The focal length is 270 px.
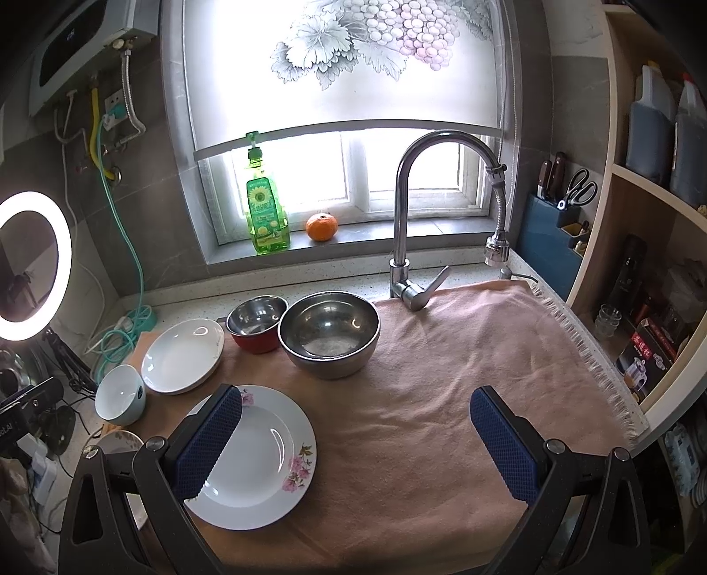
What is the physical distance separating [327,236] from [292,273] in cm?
12.0

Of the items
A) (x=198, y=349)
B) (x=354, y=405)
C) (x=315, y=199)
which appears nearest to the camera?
(x=354, y=405)

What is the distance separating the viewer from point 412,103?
0.487m

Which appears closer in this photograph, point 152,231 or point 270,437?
point 270,437

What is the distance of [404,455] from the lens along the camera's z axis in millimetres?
292

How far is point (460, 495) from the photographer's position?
0.244 meters

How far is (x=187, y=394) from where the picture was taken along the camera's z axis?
1.206 feet

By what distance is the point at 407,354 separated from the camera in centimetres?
41.8

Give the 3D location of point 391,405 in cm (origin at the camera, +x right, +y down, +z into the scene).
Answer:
(4.8, 13.1, 35.0)

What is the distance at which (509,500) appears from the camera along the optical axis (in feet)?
0.738

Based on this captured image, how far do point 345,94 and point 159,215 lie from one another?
50.7 centimetres

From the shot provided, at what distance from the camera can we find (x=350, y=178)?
64.6 centimetres

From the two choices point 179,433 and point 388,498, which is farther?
point 388,498

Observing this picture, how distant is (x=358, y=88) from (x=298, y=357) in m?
0.559

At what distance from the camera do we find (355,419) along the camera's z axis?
13.23 inches

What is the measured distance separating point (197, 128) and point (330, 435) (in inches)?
26.45

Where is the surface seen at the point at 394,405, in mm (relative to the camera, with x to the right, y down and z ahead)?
(53, 132, 349)

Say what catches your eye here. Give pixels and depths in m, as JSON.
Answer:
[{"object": "pink towel", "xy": [464, 376], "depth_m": 0.371}, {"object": "chrome faucet", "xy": [402, 212], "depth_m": 0.429}]
